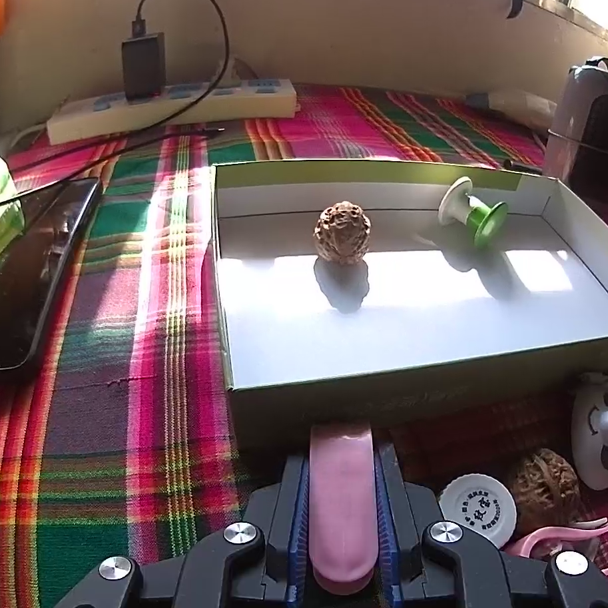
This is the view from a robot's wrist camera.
If the white box at 438,324 and the walnut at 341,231 were each laid flat in a case, which would need the longer case, the walnut or the white box at 438,324?
A: the walnut
B: the white box
Answer:
B: the white box
Which word should not go in the gap of 'in real life, the walnut is ___ than the white box at 438,324', bigger or smaller?
A: smaller
B: bigger
Answer:
B: bigger
